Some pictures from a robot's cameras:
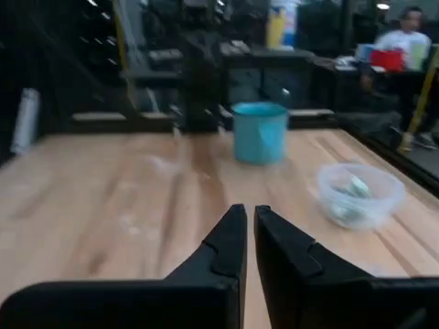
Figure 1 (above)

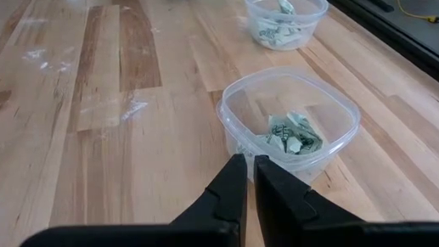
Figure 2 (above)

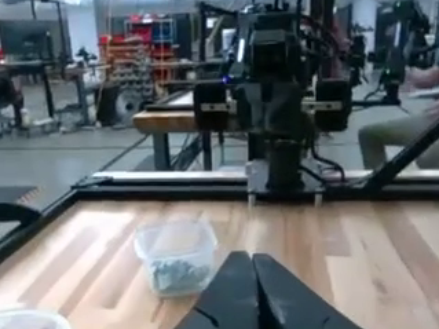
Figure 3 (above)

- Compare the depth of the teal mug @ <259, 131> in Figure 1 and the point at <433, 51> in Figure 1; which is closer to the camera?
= teal mug @ <259, 131> in Figure 1
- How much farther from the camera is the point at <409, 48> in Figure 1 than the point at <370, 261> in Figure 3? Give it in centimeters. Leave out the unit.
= 161.1
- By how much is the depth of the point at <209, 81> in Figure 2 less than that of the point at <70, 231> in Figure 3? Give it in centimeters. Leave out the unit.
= 35.9
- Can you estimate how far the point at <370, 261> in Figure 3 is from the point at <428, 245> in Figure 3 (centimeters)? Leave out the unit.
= 9.3
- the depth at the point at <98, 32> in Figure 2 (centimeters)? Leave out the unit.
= 37.2
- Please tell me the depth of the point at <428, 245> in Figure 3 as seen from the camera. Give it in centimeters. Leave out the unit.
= 56.7
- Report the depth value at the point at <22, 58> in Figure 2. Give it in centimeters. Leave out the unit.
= 31.9
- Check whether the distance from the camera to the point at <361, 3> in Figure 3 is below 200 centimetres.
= No
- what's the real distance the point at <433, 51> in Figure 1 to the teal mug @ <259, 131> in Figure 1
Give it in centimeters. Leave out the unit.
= 243.5
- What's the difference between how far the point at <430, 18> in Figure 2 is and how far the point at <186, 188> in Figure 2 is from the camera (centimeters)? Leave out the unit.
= 218.8
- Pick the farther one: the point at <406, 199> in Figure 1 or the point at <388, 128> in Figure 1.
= point at <388, 128> in Figure 1
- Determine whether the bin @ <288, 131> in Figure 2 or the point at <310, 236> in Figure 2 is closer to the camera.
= point at <310, 236> in Figure 2
